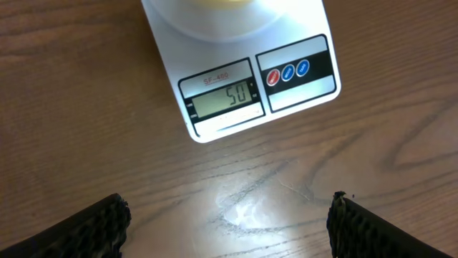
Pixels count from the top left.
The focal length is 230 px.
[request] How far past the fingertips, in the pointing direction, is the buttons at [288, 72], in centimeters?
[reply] Looks like 14.3cm.
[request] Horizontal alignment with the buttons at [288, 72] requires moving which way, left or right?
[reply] Confirmed: right.
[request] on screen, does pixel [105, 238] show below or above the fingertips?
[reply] Pixel [105, 238] appears below the fingertips in the frame.
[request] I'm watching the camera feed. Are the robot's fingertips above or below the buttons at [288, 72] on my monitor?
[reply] In the 2D image, the robot's fingertips are below the buttons at [288, 72].
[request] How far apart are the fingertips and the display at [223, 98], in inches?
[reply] Looks like 5.1in.
